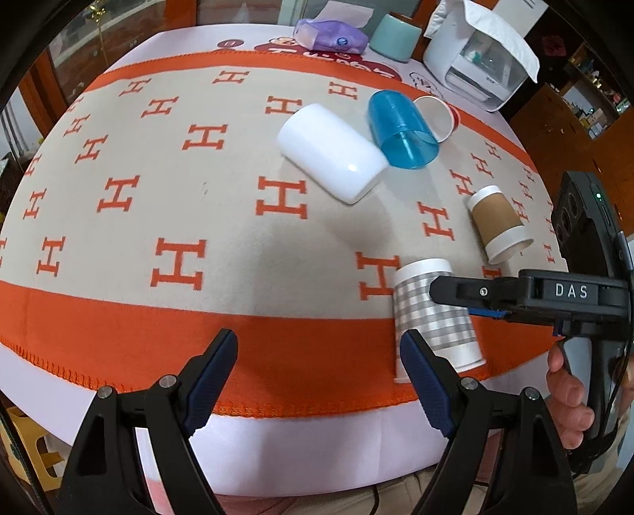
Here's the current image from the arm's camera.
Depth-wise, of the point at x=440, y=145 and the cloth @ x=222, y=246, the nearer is the cloth @ x=222, y=246.
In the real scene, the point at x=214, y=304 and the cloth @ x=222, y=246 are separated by 48 mm, point to point.
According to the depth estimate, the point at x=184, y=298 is 168 mm from the camera.
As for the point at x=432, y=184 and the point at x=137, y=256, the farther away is the point at x=432, y=184.
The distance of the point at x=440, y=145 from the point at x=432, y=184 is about 107 mm.
